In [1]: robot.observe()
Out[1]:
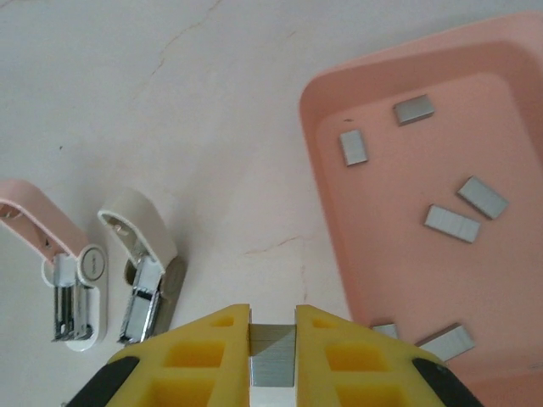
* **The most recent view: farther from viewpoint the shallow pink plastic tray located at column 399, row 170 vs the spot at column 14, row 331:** the spot at column 14, row 331
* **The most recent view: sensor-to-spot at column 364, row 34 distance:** 215 millimeters
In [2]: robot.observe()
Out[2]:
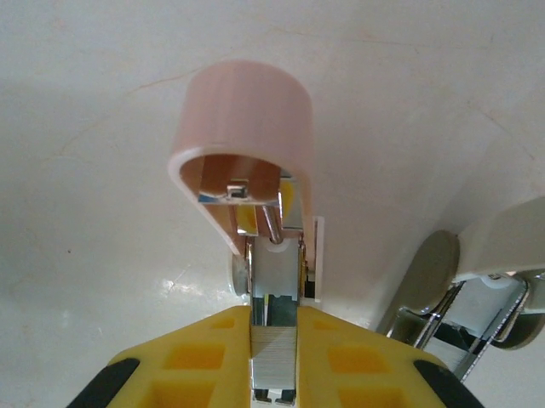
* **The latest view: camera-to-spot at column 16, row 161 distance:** 128 millimeters
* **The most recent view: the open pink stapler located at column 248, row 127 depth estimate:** 44 millimeters
